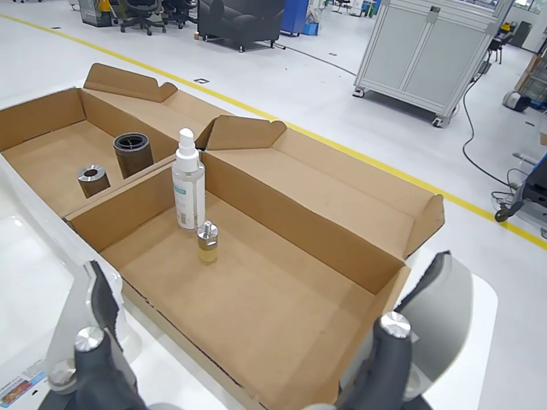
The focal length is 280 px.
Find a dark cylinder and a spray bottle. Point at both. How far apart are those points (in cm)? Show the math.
Dark cylinder: at (130, 155), depth ≈ 39.8 cm
Spray bottle: at (188, 180), depth ≈ 33.3 cm
Difference in the image plane ≈ 11.3 cm
Depth difference = 39.8 − 33.3 = 6.5 cm
Total distance = √(difference in the image plane² + depth difference²) = √(11.3² + 6.5²) = 13.0 cm
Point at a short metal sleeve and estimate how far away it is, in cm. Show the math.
Position in the image: (93, 180)
Edges: (81, 186), (106, 172)
Apparent size = √((106 − 81)² + (186 − 172)²) = 29 px
Physical size ≈ 3.8 cm
Distance from the camera = focal length × physical size ÷ apparent size = 280 × 3.8 ÷ 29 = 36.7 cm
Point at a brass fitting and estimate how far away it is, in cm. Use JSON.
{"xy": [208, 243], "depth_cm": 34.1}
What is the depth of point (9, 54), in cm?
248.1
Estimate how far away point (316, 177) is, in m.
0.491
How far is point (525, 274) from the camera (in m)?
1.351
